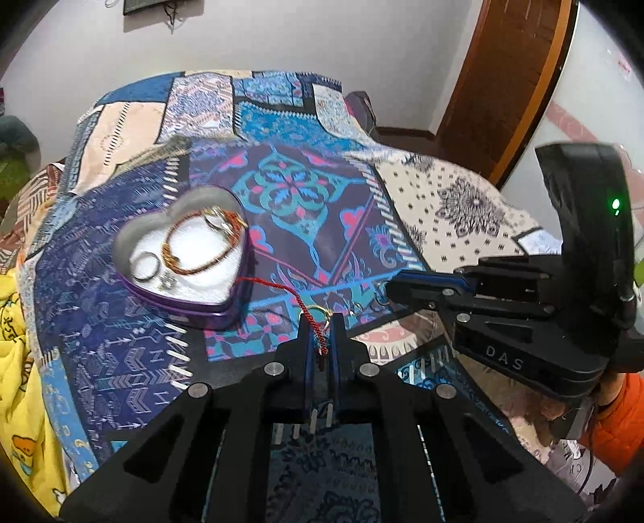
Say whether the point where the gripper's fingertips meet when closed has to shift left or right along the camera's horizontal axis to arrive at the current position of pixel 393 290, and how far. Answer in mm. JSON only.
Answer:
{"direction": "right", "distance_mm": 49}

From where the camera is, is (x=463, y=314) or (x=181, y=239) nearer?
(x=463, y=314)

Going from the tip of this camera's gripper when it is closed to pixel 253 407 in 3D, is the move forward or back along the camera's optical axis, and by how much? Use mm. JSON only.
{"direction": "back", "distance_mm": 70}

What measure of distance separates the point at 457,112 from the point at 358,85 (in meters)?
0.890

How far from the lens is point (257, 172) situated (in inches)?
8.53

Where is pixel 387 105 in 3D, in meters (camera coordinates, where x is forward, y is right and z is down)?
(1.555, 0.480, -1.157)

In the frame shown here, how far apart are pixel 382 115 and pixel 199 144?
1.785 metres

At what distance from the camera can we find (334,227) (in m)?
0.212

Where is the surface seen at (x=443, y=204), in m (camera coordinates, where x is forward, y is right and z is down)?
(0.274, 0.148, -0.068)

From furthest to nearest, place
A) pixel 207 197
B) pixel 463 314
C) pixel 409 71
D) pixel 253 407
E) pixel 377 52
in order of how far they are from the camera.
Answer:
pixel 409 71
pixel 377 52
pixel 207 197
pixel 463 314
pixel 253 407

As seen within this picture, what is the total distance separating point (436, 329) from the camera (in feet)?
0.574

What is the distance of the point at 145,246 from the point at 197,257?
0.147 ft

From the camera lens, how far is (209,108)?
1.467 ft

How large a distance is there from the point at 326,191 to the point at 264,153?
3.24 inches

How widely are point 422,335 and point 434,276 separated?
4.8cm

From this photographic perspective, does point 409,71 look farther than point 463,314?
Yes

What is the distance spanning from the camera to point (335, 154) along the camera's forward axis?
28.7cm

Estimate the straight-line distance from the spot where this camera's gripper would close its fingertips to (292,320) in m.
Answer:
0.035

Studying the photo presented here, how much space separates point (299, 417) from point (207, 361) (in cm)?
8.5

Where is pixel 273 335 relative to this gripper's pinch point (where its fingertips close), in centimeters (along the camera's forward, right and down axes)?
(1.8, -3.1, 1.3)

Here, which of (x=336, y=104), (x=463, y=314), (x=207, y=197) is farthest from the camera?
(x=336, y=104)

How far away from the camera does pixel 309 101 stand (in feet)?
1.893

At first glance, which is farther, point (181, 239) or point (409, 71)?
point (409, 71)

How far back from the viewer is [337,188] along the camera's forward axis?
0.762 feet

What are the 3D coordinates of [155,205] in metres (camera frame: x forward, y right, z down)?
(0.176, -0.146, -0.047)

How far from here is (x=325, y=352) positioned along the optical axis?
111 mm

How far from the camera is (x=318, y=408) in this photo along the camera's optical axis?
122 millimetres
